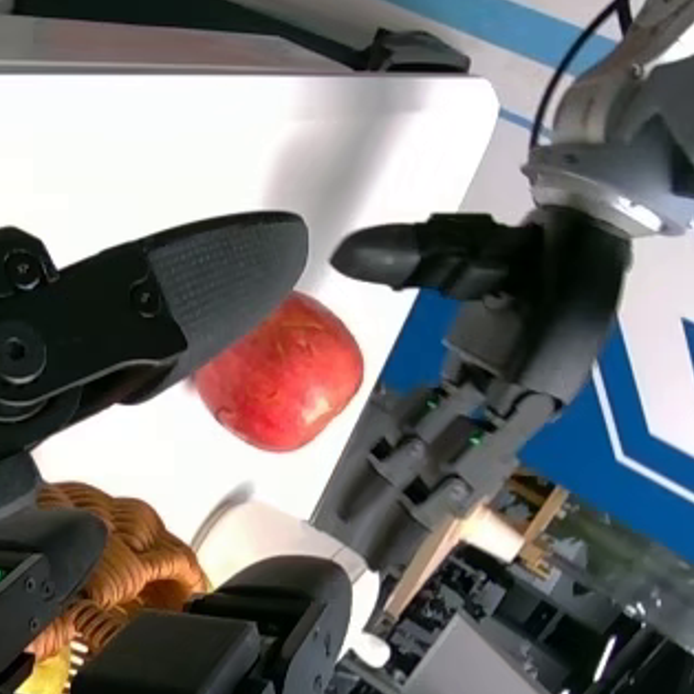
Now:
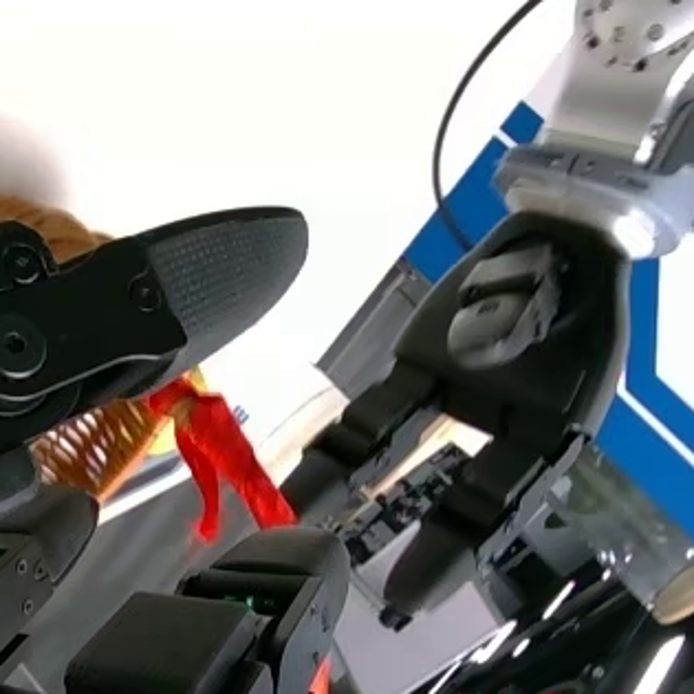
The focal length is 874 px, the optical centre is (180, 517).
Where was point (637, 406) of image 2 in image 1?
[638, 467]
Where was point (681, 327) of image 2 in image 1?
[661, 383]
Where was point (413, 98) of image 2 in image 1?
hidden
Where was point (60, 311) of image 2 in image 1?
on the gripper
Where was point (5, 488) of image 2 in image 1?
on the gripper
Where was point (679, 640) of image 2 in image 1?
out of view
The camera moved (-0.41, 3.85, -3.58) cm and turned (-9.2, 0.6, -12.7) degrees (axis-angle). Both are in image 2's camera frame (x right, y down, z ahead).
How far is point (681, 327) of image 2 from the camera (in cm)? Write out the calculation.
Match in image 1: (661, 383)
Lens distortion: too large to triangulate
Estimated depth ≈ 113.5 cm
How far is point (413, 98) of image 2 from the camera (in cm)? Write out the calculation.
Match in image 1: hidden, so can't triangulate
Estimated depth ≈ 50.6 cm
